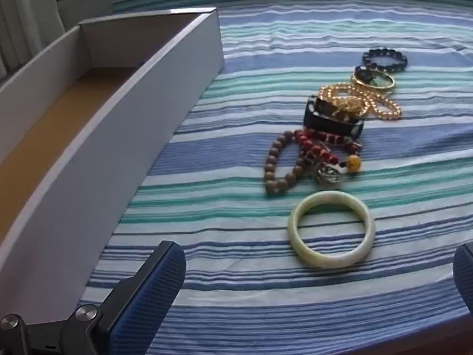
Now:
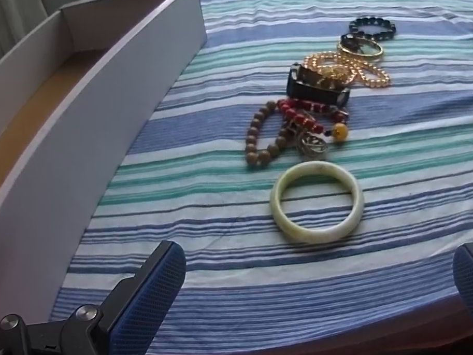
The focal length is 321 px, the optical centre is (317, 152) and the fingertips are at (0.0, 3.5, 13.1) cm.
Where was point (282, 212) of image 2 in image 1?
[299, 238]
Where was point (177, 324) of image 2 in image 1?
[198, 339]
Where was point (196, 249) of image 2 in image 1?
[216, 270]
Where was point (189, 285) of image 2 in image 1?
[210, 303]
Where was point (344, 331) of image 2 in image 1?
[355, 349]
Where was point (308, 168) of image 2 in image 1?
[324, 197]
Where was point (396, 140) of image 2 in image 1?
[406, 172]
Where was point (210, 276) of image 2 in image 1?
[230, 296]
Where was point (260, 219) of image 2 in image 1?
[278, 244]
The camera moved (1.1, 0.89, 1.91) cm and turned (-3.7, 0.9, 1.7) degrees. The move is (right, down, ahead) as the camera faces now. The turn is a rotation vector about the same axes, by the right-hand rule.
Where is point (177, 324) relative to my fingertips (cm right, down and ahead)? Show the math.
Match in image 1: (198, 339)
Lens distortion: too large to triangulate
Depth ≈ 19.7 cm
Right of the camera ≈ -10.4 cm
Down from the camera ≈ 12.7 cm
From the fingertips = (right, down, depth) − fingertips = (-10.4, 12.7, 19.7) − (0.0, 3.5, 13.1) = (-10.4, 9.2, 6.6) cm
Would the fingertips close on that exact spot? no
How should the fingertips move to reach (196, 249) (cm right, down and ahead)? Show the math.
Match in image 1: (216, 270)
Lens distortion: too large to triangulate
Depth ≈ 24.1 cm
Right of the camera ≈ -9.9 cm
Down from the camera ≈ 7.9 cm
From the fingertips = (right, down, depth) − fingertips = (-9.9, 7.9, 24.1) − (0.0, 3.5, 13.1) = (-9.9, 4.4, 11.0) cm
Would the fingertips close on that exact spot? no
